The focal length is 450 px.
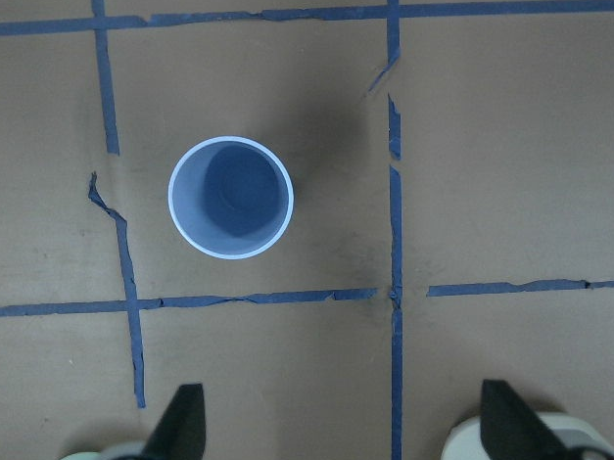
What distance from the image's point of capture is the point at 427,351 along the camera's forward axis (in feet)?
1.380

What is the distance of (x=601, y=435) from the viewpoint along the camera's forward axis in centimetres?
43.8

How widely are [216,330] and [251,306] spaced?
3.9 cm

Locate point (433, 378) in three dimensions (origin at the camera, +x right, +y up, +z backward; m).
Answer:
(0.119, -0.140, -0.426)

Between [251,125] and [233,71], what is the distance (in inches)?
1.78

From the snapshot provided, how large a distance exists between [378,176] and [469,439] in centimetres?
26.2

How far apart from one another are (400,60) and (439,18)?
0.045m

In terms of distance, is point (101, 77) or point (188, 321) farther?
point (188, 321)

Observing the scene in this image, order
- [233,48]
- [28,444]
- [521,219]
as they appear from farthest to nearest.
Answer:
[28,444]
[521,219]
[233,48]

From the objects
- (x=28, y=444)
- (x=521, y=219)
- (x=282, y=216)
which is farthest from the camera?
(x=28, y=444)

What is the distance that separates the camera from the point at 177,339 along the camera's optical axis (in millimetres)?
414

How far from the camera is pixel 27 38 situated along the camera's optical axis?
0.363m

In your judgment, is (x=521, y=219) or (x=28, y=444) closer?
(x=521, y=219)

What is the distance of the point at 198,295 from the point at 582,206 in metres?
0.350

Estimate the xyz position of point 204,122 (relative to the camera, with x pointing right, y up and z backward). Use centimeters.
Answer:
(-8.6, 9.0, -37.9)

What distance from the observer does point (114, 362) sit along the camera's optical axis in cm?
41.7

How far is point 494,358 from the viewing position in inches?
16.65

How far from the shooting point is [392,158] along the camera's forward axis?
0.386m

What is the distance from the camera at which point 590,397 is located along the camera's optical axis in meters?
0.432

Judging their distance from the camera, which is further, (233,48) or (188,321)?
(188,321)

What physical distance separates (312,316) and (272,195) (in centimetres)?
11.7

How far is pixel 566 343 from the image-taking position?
1.381 feet

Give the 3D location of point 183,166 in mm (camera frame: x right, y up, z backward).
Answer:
(-79, 41, -291)
